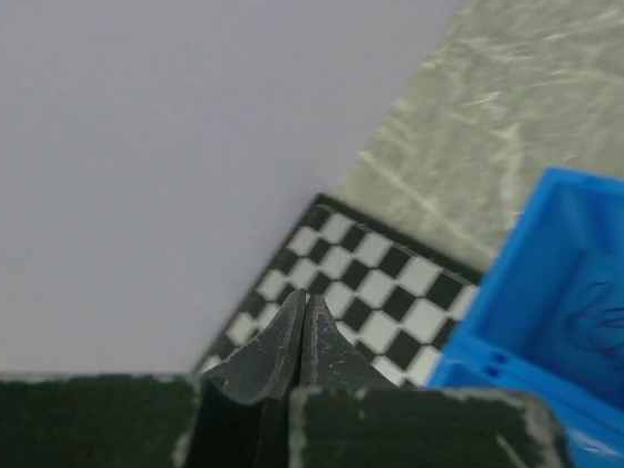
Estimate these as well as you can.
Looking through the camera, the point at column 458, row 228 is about 0.475 metres away.
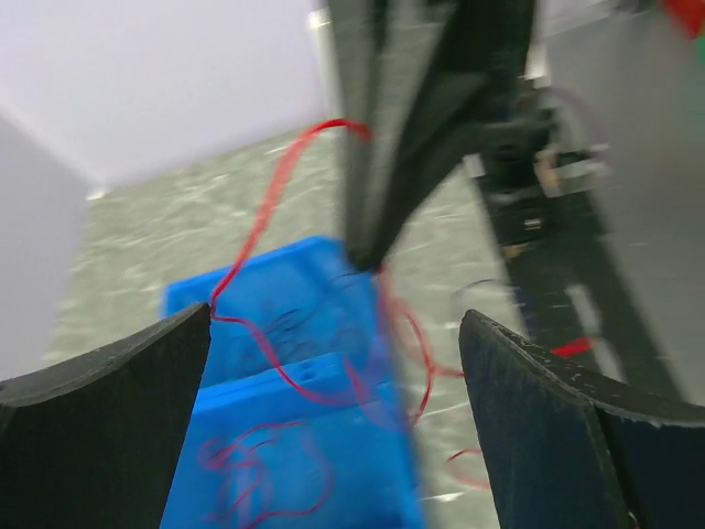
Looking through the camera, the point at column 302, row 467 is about 0.474 metres away.
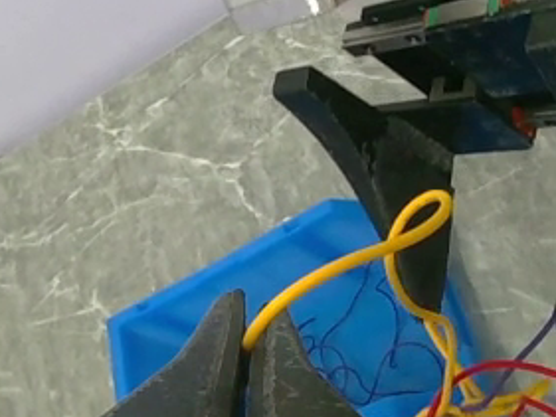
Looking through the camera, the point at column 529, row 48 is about 0.222 metres away.
